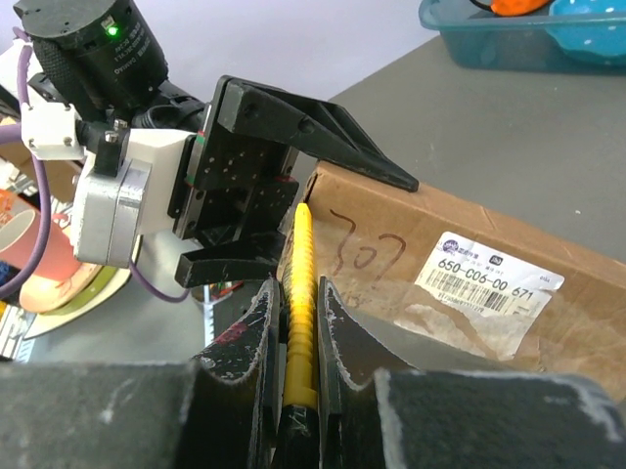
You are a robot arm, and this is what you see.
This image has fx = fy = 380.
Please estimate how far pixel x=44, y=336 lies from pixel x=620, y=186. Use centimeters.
80.4 centimeters.
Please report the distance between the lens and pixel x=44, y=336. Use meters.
0.623 meters.
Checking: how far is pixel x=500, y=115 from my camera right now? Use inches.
18.3 inches.
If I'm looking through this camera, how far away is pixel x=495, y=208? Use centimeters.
39.5 centimeters.
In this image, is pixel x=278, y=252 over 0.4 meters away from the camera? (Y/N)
N.
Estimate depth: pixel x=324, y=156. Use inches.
8.5 inches.
